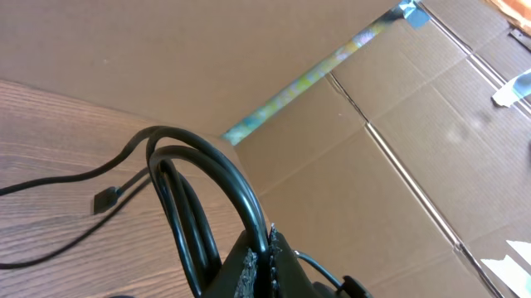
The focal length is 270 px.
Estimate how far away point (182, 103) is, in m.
0.703
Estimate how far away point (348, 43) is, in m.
0.826
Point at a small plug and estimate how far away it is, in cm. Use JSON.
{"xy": [105, 199], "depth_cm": 46.7}
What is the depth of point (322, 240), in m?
0.797
